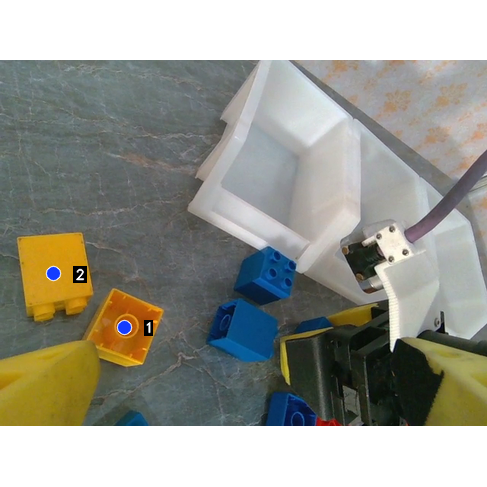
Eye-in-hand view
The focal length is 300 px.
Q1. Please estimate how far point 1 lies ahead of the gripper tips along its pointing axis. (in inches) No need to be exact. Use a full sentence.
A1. For the fingertips to be even with point 1, the arm must advance 2 in.

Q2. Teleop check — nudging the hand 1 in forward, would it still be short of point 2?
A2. Yes

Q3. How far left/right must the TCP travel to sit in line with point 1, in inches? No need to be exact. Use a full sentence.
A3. The sideways correction needed to align the end effector with point 1 is 3 in left.

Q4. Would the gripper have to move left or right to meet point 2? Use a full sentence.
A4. To bring the tool in line with point 2, nudge it left.

